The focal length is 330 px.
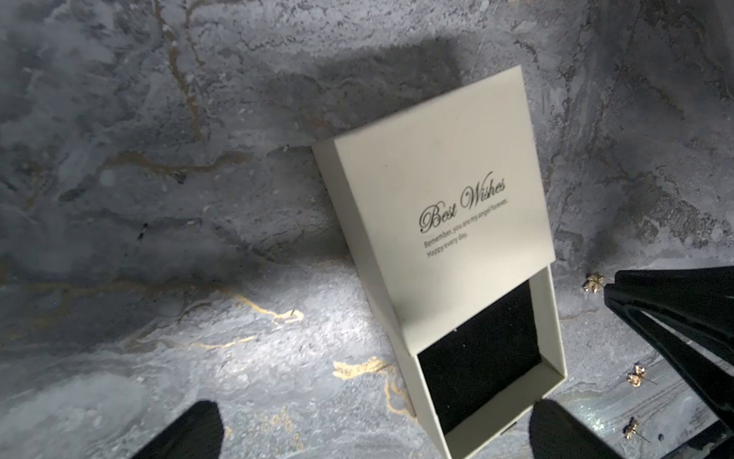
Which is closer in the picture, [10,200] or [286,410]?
[10,200]

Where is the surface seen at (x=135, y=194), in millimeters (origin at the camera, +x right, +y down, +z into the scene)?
(-79, -11, 117)

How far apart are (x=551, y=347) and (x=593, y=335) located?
0.248ft

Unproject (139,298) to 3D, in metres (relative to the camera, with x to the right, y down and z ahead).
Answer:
(-0.082, 0.023, 0.122)

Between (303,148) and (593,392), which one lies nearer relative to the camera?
(303,148)

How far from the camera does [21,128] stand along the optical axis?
0.104 meters

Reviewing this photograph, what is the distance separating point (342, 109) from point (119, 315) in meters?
0.110

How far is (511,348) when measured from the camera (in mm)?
164

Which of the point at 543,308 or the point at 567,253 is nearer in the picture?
the point at 543,308

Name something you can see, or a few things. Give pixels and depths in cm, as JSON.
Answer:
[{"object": "cream drawer-style jewelry box", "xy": [444, 199], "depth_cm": 11.8}]

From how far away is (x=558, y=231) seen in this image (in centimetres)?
19.0

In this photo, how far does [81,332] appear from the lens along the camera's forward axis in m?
0.117

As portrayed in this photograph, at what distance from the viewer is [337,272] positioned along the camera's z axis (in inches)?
5.76

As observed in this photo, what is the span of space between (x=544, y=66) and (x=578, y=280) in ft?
0.400

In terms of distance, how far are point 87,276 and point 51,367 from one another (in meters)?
0.032

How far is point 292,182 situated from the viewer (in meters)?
0.134

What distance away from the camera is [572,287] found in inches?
7.92

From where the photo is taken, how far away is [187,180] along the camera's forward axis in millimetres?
121
